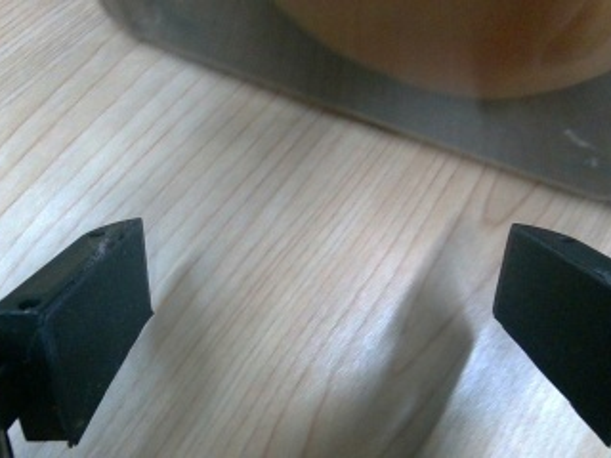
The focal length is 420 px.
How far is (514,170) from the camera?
0.128 meters

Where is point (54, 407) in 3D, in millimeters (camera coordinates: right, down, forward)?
(-39, 28, 62)

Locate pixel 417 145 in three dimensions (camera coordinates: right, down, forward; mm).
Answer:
(34, -25, 128)

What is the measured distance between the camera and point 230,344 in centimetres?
10.4

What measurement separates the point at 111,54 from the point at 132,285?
84mm

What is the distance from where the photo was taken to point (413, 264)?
0.116m

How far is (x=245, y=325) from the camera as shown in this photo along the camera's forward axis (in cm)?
10.6

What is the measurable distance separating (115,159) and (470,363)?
0.367 feet

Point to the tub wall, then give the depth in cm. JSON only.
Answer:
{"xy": [453, 123], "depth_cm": 12.5}

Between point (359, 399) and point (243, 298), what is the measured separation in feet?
0.126

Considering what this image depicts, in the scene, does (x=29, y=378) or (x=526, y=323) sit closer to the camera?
(x=29, y=378)

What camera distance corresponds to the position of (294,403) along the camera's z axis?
10.1cm

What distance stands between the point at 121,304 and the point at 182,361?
1.13 inches

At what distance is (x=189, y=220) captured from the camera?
11.3 cm

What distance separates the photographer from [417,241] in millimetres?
118

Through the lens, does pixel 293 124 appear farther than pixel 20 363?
Yes

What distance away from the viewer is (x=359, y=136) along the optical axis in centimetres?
12.7

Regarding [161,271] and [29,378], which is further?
[161,271]
